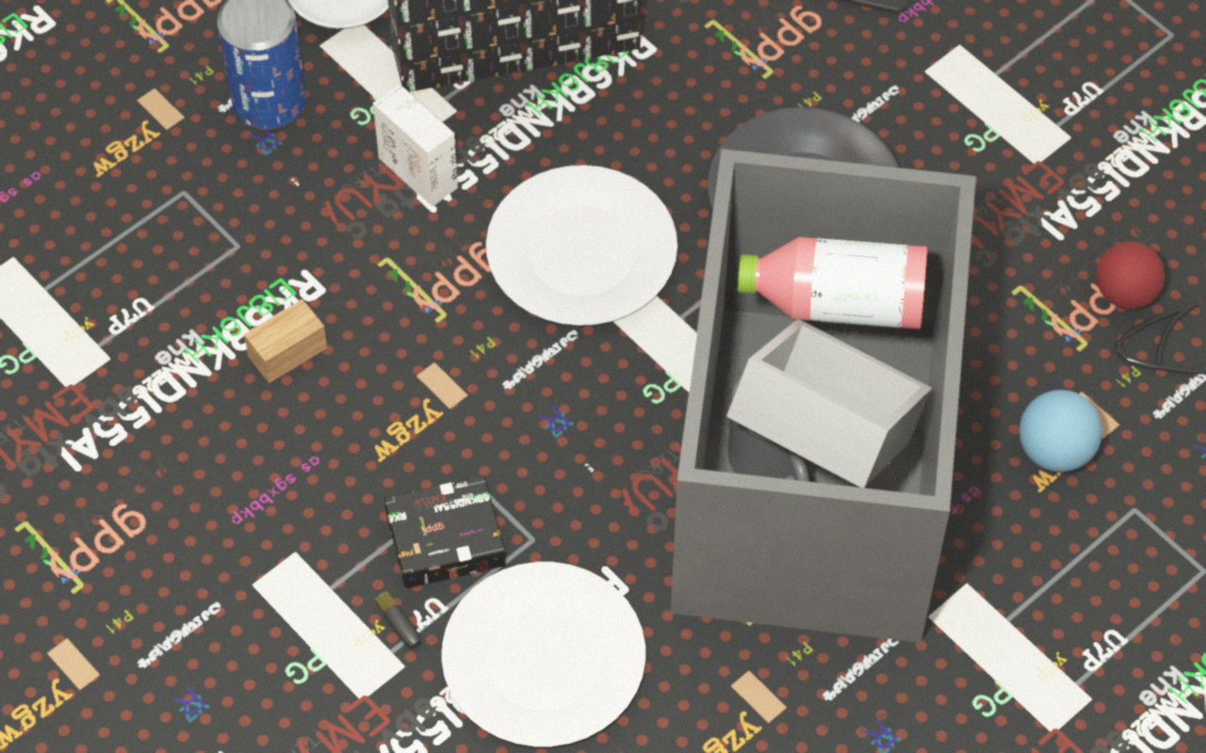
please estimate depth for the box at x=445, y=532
7.8 ft
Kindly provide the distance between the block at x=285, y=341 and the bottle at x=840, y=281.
1.6 ft
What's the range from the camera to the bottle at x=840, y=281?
7.5 ft
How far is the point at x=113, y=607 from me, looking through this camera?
7.8 ft
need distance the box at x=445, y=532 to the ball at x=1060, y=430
1.6 ft
